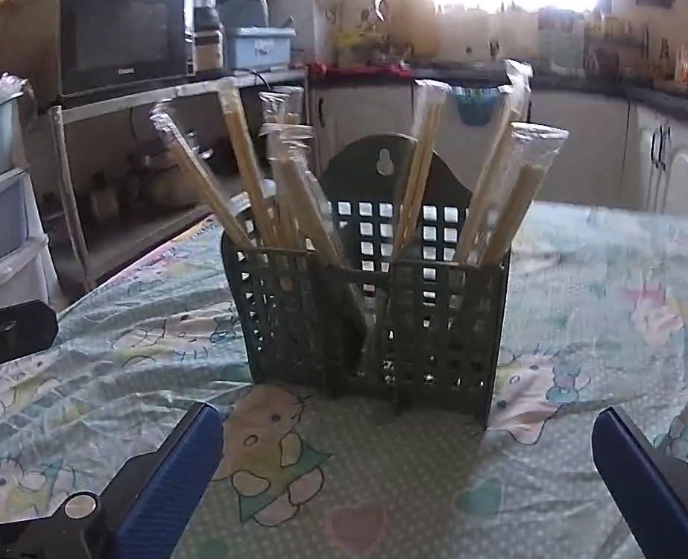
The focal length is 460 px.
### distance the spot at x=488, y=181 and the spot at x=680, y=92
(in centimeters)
Approximately 111.5 centimeters.

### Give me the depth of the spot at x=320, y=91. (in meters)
Approximately 1.762 meters.

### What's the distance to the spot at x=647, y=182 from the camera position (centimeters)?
Approximately 116.5 centimeters.

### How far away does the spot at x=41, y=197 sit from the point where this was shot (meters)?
Approximately 1.088 meters.

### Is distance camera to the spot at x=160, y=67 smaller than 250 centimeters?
Yes.

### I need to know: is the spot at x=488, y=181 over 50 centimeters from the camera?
No.

